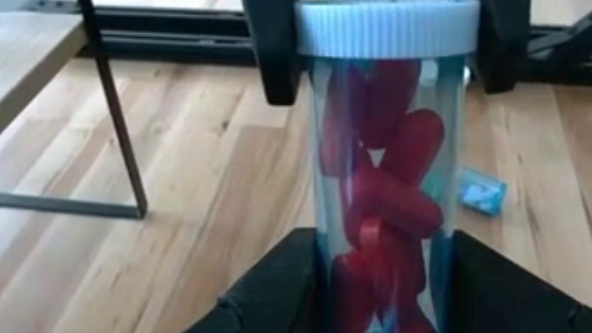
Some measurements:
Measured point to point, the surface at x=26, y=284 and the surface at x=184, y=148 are 5.9 in apart.
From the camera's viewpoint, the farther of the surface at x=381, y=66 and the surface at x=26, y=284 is the surface at x=26, y=284.
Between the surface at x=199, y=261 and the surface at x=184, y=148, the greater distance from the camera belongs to the surface at x=184, y=148.
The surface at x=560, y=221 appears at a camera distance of 14.9 in.
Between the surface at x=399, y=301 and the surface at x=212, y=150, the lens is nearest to the surface at x=399, y=301.
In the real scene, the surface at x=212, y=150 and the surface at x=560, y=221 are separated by 10.1 in, point to point.
